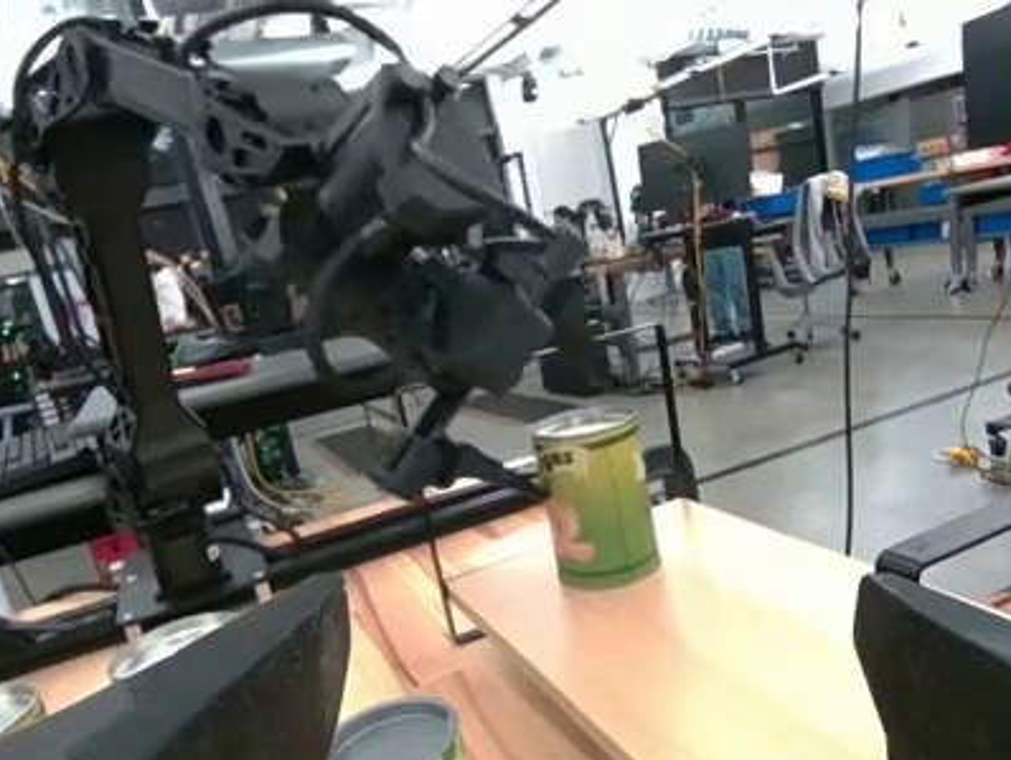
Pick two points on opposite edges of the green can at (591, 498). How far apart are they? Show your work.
Physical size ~ 6.3 cm
Opposite edges: (546, 506), (646, 490)
Apparent size = sqrt((646 - 546)**2 + (506 - 490)**2) = 101 px
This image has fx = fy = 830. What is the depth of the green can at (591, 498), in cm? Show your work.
Distance = focal length * physical size / apparent size = 830 * 6.3 / 101 = 51.8 cm
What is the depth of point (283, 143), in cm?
39.8
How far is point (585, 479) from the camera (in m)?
0.500
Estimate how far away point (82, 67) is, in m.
0.514
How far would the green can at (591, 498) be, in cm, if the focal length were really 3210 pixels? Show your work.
Distance = focal length * physical size / apparent size = 3210 * 6.3 / 101 = 200.2 cm
